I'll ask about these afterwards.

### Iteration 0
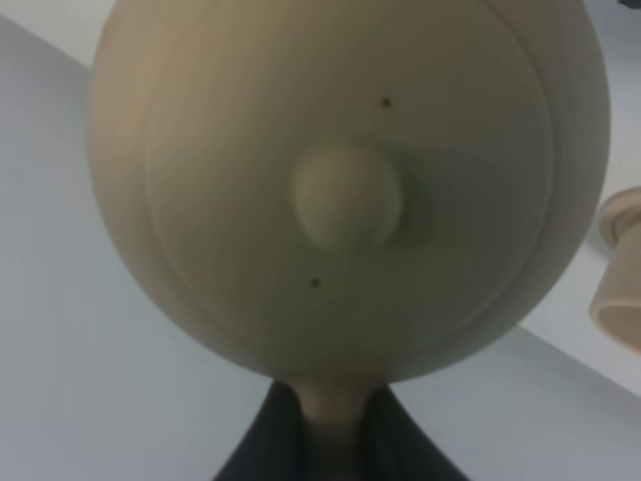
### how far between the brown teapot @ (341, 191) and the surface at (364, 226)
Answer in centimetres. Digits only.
0.6


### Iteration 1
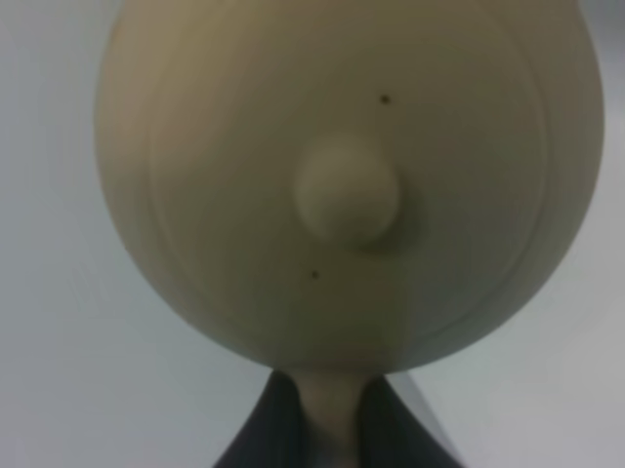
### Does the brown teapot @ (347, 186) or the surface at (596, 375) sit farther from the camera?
surface at (596, 375)

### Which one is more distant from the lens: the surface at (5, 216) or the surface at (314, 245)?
surface at (5, 216)

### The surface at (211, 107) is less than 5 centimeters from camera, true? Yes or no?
no

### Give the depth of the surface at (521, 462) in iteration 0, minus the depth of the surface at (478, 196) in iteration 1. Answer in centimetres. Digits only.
34.4

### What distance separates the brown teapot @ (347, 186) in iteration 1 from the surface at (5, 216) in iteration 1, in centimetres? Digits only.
20.8

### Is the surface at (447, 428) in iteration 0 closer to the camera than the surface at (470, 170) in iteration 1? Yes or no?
no

